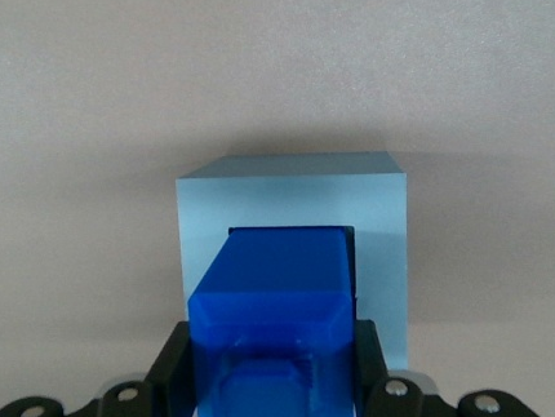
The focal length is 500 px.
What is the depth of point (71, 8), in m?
0.27
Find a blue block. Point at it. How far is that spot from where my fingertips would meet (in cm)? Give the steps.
Where the fingertips would meet: at (279, 333), depth ≈ 15.5 cm
Blue block: at (271, 304), depth ≈ 14.2 cm
Forward = object depth - fingertip depth = 14.2 - 15.5 = -1.3 cm
Right of the fingertips ≈ -0.1 cm
Down from the fingertips ≈ -1.3 cm
Distance = √(forward² + right² + down²) = √((-1.3)² + (-0.1)² + (-1.3)²) = 1.8 cm
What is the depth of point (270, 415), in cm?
12.9
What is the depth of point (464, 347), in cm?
28.0
